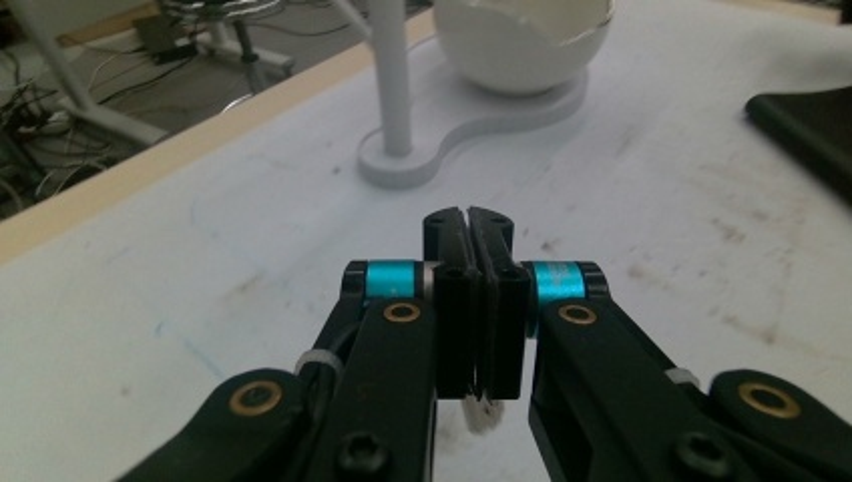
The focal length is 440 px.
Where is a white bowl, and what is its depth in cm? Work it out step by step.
Location: (519, 45)
Edges: (443, 47), (599, 47)
Size in pixels = 599 - 443 = 156 px
Physical size ≈ 11.5 cm
Distance = focal length × physical size / size in pixels = 440 × 11.5 / 156 = 32.4 cm
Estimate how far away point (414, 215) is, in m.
0.28
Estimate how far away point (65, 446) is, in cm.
18.7
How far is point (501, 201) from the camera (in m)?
0.29
